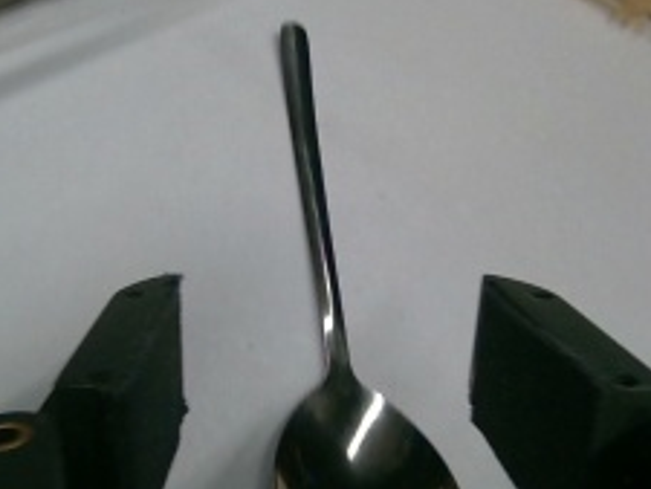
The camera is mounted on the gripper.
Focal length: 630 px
measured depth of pixel (600, 311): 7.1 inches
pixel (455, 273)-pixel (473, 70) closer to camera: pixel (455, 273)
front-most of pixel (299, 418), pixel (67, 247): pixel (299, 418)
pixel (600, 311) to pixel (282, 79) dist: 4.8 inches
measured distance pixel (67, 247) to pixel (473, 70): 6.4 inches
lens-to-pixel (282, 79) distance: 8.3 inches
pixel (85, 189) observed depth: 6.4 inches
